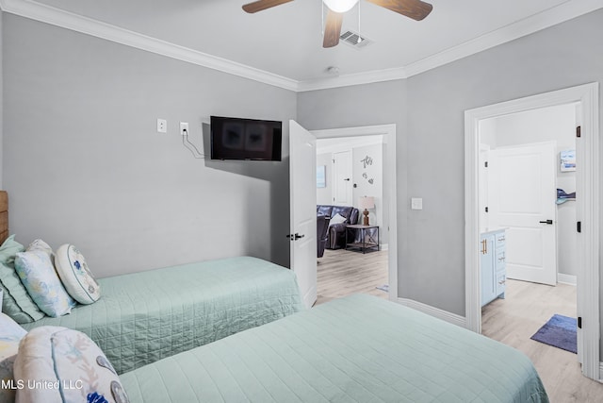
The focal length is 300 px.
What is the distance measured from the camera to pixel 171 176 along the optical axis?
2762 millimetres

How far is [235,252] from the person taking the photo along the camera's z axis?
126 inches

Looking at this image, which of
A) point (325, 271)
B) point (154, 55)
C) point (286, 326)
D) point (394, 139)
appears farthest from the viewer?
point (325, 271)

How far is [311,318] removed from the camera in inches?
63.2

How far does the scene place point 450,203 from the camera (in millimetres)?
2908

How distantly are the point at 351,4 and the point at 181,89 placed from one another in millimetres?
1848

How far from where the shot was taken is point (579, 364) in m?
2.23

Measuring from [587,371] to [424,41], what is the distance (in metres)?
2.76

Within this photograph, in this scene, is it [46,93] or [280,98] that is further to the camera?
[280,98]

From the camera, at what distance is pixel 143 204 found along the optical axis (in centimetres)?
261

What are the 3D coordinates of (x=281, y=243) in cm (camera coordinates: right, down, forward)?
(-24, 49, 359)

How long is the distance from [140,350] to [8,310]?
2.13 feet

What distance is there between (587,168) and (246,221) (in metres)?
2.85

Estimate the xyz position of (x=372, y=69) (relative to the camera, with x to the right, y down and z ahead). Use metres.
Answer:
(0.75, -1.40, 3.21)

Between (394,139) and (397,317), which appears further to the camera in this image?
(394,139)

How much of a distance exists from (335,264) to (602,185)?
12.4ft

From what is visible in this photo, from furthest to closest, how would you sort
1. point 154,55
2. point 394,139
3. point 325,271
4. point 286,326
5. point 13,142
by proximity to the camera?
point 325,271 > point 394,139 > point 154,55 > point 13,142 > point 286,326

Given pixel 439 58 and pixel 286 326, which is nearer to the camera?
pixel 286 326

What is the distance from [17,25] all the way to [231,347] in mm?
2604

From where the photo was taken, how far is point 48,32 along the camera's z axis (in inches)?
86.5

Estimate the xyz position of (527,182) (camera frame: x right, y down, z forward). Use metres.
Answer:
(3.18, -0.27, 4.27)

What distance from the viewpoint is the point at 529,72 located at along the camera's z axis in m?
2.32

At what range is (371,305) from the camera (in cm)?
177
